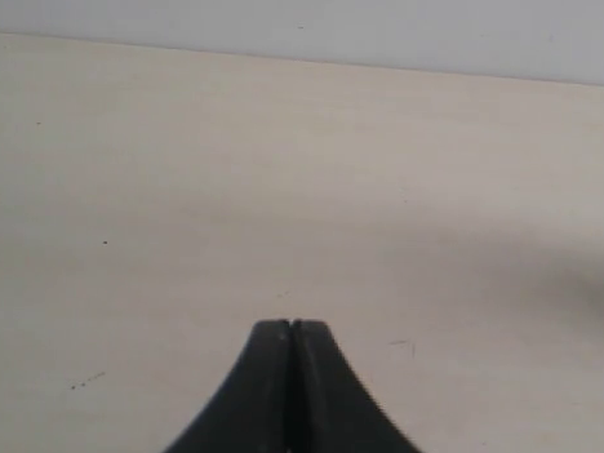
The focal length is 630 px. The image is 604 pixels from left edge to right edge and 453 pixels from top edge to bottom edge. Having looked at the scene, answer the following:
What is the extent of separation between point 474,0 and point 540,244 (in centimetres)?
30.8

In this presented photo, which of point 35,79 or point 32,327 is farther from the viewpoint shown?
point 35,79

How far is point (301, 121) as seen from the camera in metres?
0.577

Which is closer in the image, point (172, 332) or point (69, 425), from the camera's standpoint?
point (69, 425)

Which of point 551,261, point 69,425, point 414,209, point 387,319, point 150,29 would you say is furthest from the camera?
point 150,29

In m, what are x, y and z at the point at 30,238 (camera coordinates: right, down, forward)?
(-0.182, 0.008, 0.425)

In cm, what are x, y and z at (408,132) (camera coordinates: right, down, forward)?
(9.6, -8.5, 57.2)

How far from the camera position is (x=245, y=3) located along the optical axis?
0.661 metres

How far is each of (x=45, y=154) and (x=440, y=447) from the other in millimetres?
373

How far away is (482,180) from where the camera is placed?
0.513 m

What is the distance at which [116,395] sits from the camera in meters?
0.330

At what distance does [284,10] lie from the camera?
66.4 cm

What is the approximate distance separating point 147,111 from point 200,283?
9.43 inches

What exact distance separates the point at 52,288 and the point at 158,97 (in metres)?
0.265

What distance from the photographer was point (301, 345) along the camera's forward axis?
105 millimetres

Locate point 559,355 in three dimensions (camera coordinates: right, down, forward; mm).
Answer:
(146, 73, 369)

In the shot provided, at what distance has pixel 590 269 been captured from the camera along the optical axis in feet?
1.418

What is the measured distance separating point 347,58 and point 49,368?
475mm

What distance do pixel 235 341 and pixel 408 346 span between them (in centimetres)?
9.8

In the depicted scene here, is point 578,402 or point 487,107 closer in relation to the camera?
point 578,402

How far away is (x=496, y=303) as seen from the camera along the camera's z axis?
1.311ft

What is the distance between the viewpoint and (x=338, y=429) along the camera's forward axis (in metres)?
0.081

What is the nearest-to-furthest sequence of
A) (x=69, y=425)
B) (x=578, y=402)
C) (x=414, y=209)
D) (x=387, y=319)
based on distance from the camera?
1. (x=69, y=425)
2. (x=578, y=402)
3. (x=387, y=319)
4. (x=414, y=209)
